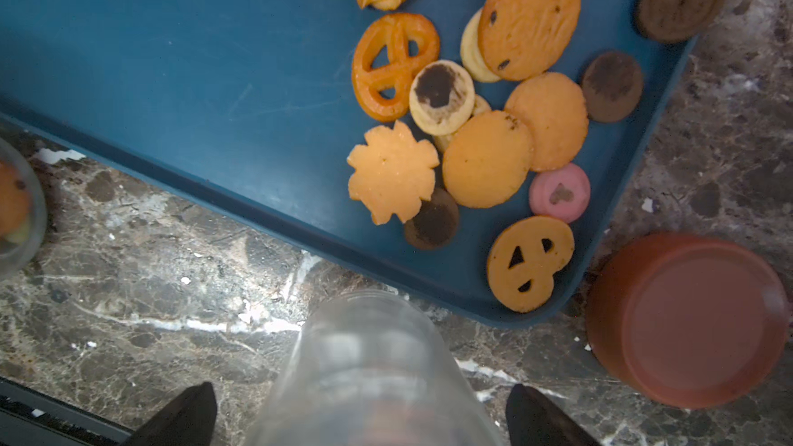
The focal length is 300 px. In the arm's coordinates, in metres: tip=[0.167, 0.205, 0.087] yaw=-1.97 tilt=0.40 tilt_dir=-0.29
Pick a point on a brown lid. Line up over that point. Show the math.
Brown lid: pixel (699, 314)
Going straight down, the gripper lands at: (366, 318)
Offset right in the image ~ 0.166 m
Offset up in the image ~ 0.011 m
Image right, in the arm's axes = (cos(yaw), sin(yaw)) = (cos(-1.97), sin(-1.97)) = (-0.389, -0.921)
Image up, in the arm's axes = (-sin(yaw), cos(yaw)) = (0.921, -0.389)
Move = offset right * image right + offset up * image up = 0.166 * (-0.389, -0.921) + 0.011 * (0.921, -0.389) = (-0.054, -0.157) m
Target = tip + move = (0.167, 0.205) + (-0.054, -0.157) = (0.113, 0.048) m
Length of the move = sqrt((-0.054)**2 + (-0.157)**2) = 0.166 m
Lined up before the move (within 0.02 m)? 0.166 >= 0.02, so no
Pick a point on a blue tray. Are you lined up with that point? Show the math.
Blue tray: pixel (175, 64)
Going straight down, the gripper lands at: (366, 318)
Offset right in the image ~ -0.101 m
Offset up in the image ~ 0.128 m
Image right, in the arm's axes = (cos(yaw), sin(yaw)) = (cos(-1.97), sin(-1.97)) = (-0.389, -0.921)
Image up, in the arm's axes = (-sin(yaw), cos(yaw)) = (0.921, -0.389)
Move = offset right * image right + offset up * image up = -0.101 * (-0.389, -0.921) + 0.128 * (0.921, -0.389) = (0.157, 0.043) m
Target = tip + move = (0.167, 0.205) + (0.157, 0.043) = (0.324, 0.248) m
Length of the move = sqrt(0.157**2 + 0.043**2) = 0.163 m
Lined up (within 0.02 m)? 0.163 >= 0.02, so no
